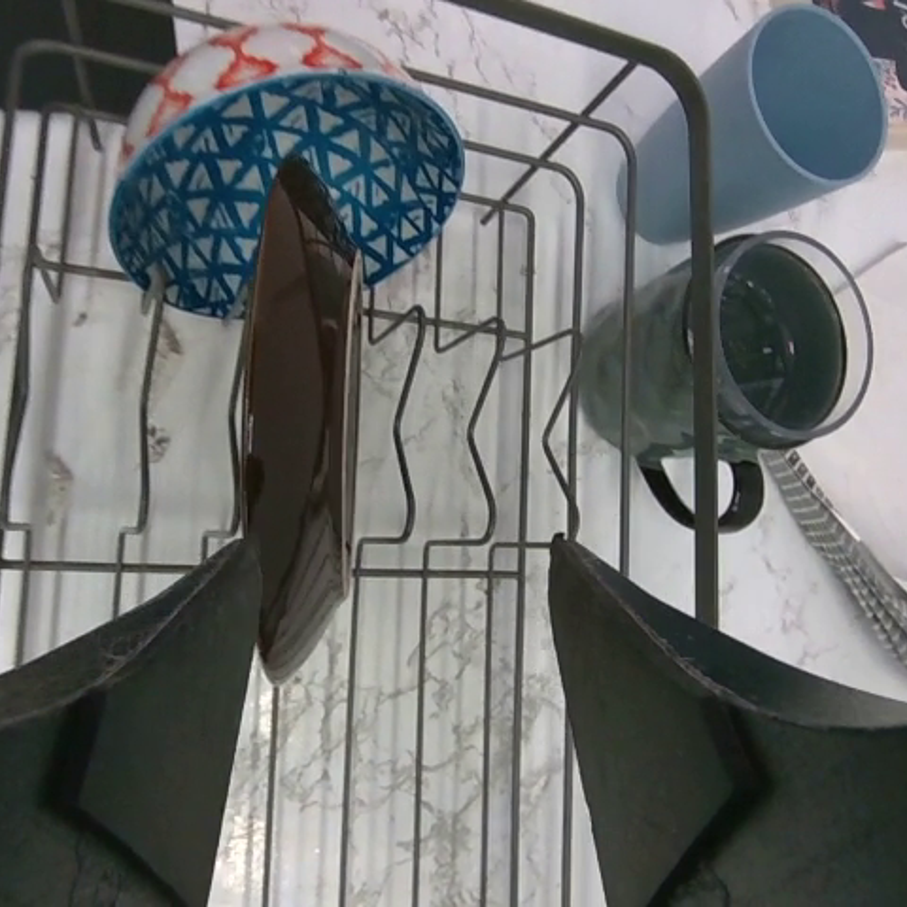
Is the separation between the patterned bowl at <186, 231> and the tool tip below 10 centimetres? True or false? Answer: false
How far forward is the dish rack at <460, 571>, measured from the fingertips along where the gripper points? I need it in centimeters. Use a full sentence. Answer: The forward offset of the dish rack at <460, 571> from the gripper's fingertips along the tool axis is 9.8 centimetres.
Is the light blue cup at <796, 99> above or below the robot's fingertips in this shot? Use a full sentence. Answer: The light blue cup at <796, 99> appears above the robot's fingertips in the shot.
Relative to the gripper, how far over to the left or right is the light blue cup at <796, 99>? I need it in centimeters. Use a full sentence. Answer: The lateral offset of the light blue cup at <796, 99> from the gripper fingertips is 17.9 centimetres to the right.
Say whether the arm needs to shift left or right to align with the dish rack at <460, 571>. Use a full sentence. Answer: To line up with the dish rack at <460, 571>, the gripper must shift right.
